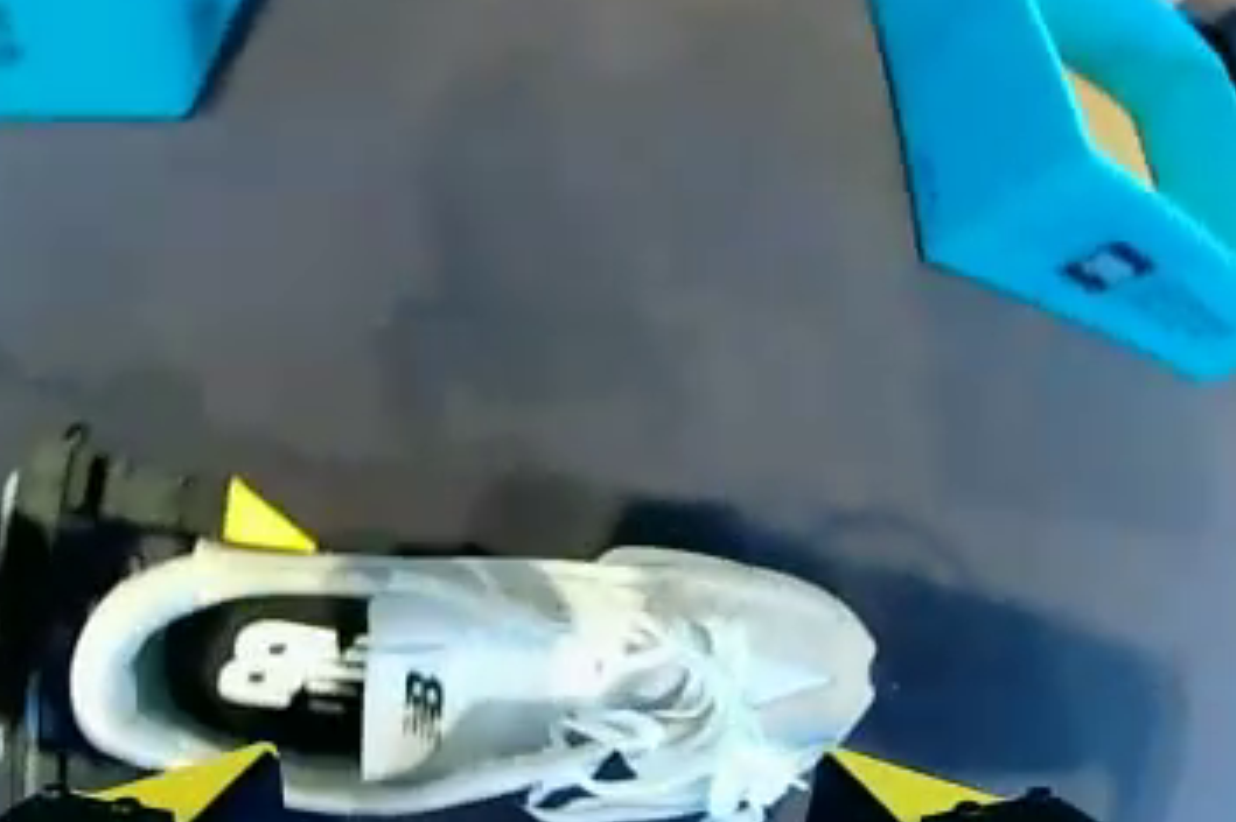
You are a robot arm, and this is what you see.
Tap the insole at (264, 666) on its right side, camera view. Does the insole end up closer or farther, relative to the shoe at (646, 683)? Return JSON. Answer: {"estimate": "farther"}
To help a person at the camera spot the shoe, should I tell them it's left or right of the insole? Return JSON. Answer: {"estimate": "right"}
